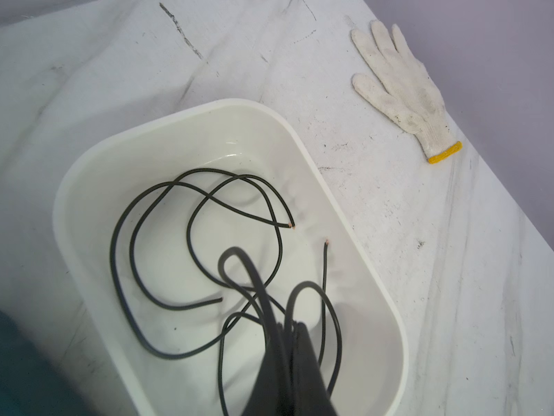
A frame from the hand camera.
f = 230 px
(1) From the viewpoint of this shot, is the white tub at pixel x=195, y=117 under 3.4 inches away?
Solution: Nope.
(2) From the viewpoint of this shot, is the white knitted glove at pixel x=400, y=82 under 30 inches away?
Solution: Yep.
(3) From the viewpoint of this shot, is pixel x=445, y=262 under 6 inches away?
Solution: Nope.
